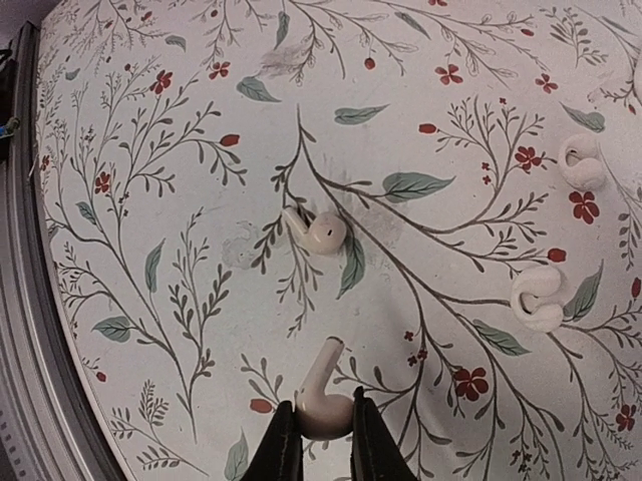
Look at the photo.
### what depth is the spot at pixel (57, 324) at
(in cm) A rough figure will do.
The camera is 19 cm from the spot at pixel (57, 324).

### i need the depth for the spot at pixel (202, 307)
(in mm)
Looks like 155 mm.

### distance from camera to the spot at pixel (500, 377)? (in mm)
I'd say 121 mm.

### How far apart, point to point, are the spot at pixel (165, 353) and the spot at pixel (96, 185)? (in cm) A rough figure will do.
~12 cm

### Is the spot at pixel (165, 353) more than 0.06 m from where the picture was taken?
Yes.

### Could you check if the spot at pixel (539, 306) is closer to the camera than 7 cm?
No.

